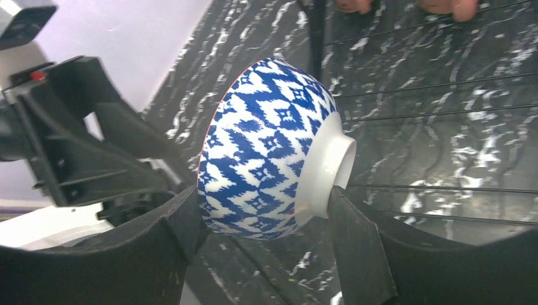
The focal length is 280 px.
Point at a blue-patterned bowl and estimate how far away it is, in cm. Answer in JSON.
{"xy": [277, 155], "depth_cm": 12.4}
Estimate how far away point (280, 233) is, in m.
0.148
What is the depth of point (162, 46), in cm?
66.0
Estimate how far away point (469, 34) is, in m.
0.353
